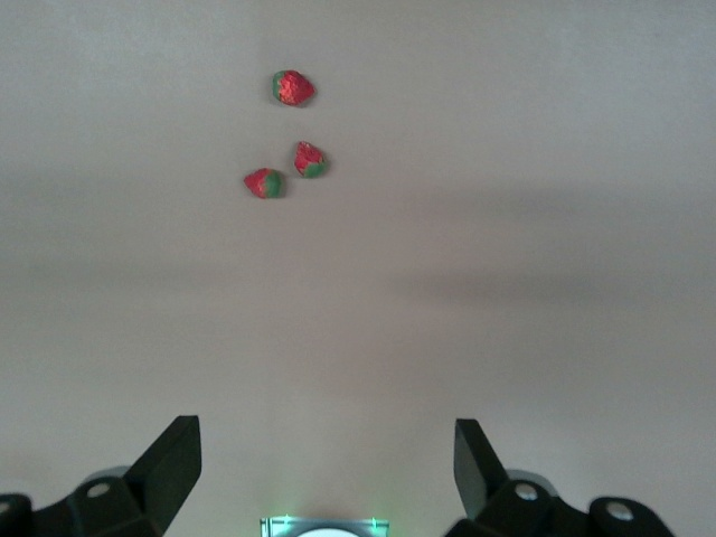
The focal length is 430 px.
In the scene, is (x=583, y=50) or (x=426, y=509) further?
(x=426, y=509)

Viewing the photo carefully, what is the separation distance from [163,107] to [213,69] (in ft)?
0.21

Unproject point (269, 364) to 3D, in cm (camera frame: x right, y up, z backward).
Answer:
(-11.5, -11.8, -54.5)

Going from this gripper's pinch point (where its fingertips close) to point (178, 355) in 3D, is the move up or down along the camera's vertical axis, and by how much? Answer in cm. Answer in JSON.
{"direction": "down", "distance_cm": 4.6}

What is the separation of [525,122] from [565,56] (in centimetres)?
6.9

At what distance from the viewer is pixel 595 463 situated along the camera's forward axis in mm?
612

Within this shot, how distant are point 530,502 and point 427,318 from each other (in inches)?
16.74

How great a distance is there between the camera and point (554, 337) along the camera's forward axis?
1.756ft

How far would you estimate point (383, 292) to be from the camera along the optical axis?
1.675 feet

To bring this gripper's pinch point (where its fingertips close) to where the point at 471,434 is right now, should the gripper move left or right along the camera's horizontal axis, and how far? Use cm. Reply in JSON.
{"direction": "right", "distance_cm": 4.5}

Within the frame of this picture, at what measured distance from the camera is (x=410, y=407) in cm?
57.2

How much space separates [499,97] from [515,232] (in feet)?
0.47

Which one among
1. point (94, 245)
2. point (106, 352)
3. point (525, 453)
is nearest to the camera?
point (94, 245)

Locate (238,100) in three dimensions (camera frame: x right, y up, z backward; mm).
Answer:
(-122, 171, -432)

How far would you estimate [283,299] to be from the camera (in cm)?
51.2

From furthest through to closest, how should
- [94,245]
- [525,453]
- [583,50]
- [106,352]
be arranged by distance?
[525,453] → [106,352] → [94,245] → [583,50]

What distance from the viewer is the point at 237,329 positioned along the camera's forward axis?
1.725 ft

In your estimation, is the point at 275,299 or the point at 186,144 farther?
the point at 275,299

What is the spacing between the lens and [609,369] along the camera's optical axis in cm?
55.4

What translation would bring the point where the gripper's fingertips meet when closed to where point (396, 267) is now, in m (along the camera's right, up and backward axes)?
(0.052, 0.062, -0.335)

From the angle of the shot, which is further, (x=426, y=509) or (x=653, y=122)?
(x=426, y=509)

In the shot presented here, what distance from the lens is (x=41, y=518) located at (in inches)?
4.04

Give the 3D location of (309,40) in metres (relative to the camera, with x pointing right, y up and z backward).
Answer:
(-0.049, 0.220, -0.413)

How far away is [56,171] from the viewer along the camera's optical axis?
1.492 ft

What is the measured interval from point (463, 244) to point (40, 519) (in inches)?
17.40

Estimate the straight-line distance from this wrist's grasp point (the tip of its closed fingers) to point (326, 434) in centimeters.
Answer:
45.5

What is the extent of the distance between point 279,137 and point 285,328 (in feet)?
0.73
